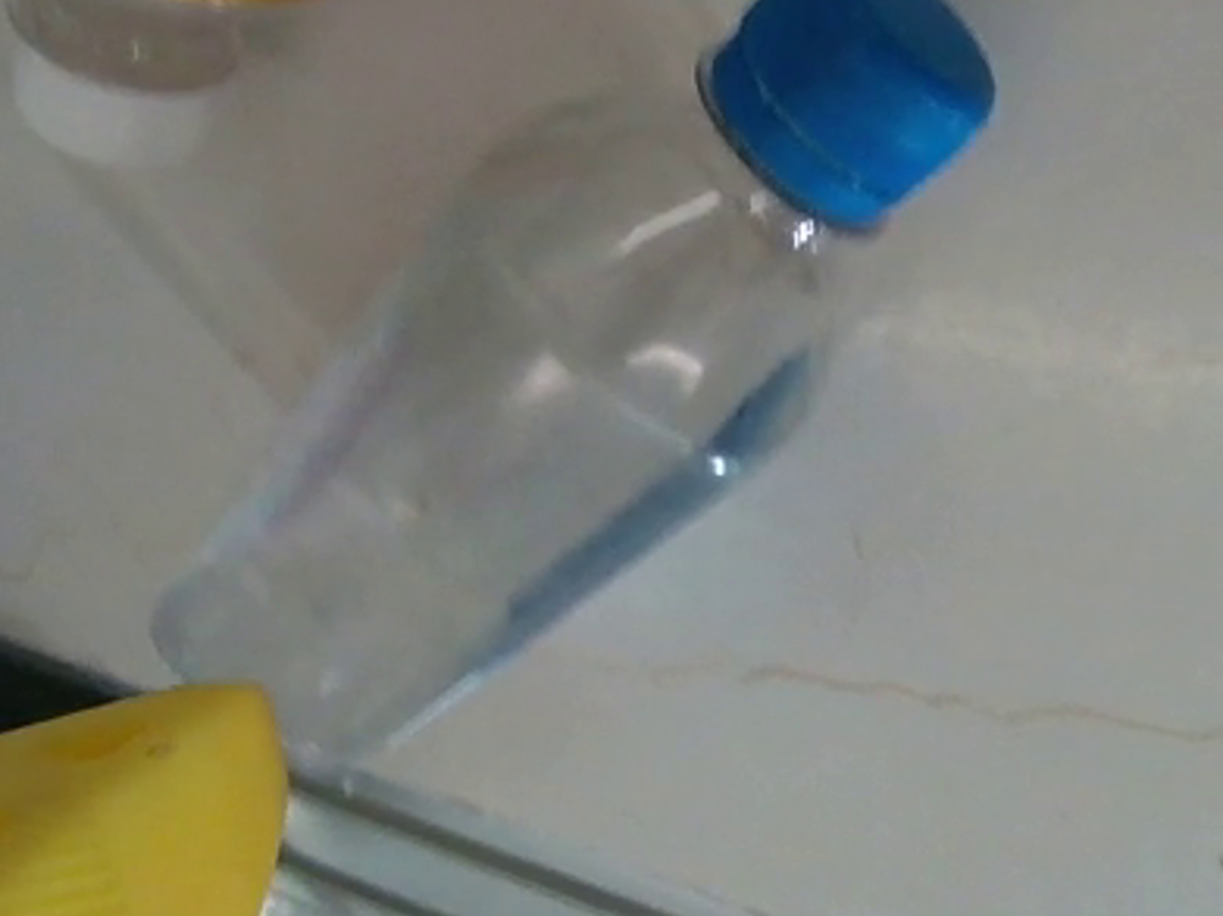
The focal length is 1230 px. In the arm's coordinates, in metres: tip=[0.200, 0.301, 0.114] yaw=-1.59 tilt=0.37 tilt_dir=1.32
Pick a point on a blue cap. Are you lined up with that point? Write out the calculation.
Blue cap: pixel (849, 89)
Where the gripper would land: (1029, 303)
Gap right in the image ≈ -0.015 m
Gap up in the image ≈ 0.038 m
Image right, in the arm's axes = (cos(yaw), sin(yaw)) = (cos(-1.59), sin(-1.59)) = (-0.019, -1.000)
Image up, in the arm's axes = (-sin(yaw), cos(yaw)) = (1.000, -0.019)
Move = gap right * image right + gap up * image up = -0.015 * (-0.019, -1.000) + 0.038 * (1.000, -0.019) = (0.038, 0.014) m
Goal = tip + move = (0.200, 0.301) + (0.038, 0.014) = (0.238, 0.315) m
Length of the move = sqrt(0.038^2 + 0.014^2) = 0.040 m
Lined up (within 0.02 m)? 0.040 >= 0.02, so no
